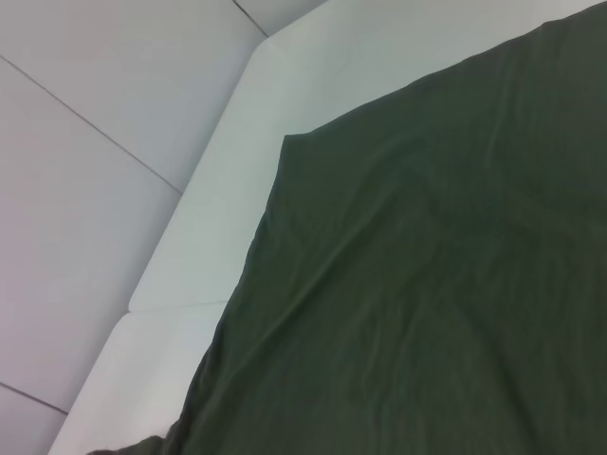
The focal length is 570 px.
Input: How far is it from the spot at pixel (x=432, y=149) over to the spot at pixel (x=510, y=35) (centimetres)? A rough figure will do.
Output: About 14 cm.
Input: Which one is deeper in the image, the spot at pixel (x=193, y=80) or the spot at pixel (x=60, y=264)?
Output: The spot at pixel (x=193, y=80).
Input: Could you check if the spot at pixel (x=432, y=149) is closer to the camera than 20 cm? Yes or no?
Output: No.
